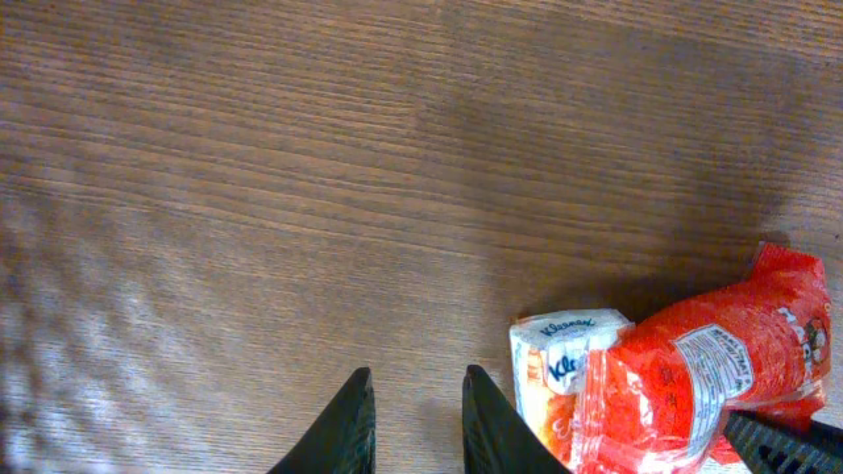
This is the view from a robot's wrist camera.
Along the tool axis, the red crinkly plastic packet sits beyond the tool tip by 5.9 cm.
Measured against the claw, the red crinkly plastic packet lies right.
